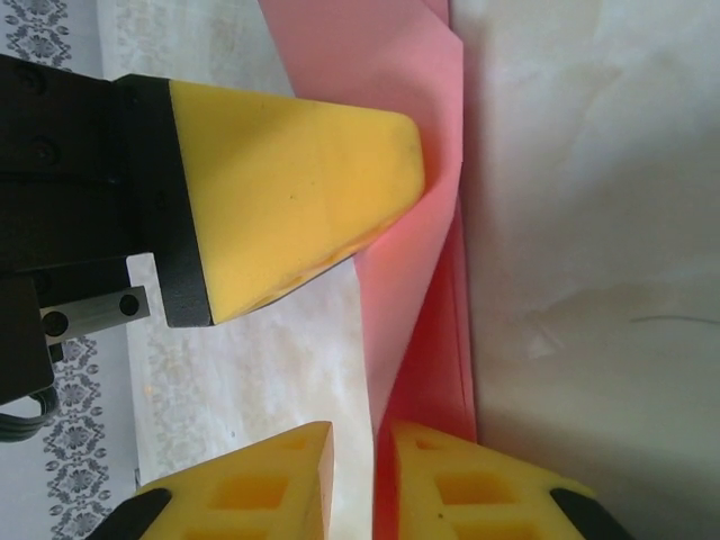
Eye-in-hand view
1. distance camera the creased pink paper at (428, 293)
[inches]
Somewhere near 3.6 in.
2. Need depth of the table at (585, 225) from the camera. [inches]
Estimated at 2.6 in.
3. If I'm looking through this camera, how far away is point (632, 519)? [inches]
Around 2.5 in.
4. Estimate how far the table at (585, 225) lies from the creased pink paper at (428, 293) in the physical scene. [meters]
About 0.035 m, straight-line.
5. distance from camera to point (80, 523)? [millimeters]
I'd estimate 584 mm.
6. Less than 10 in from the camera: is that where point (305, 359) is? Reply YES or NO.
YES.
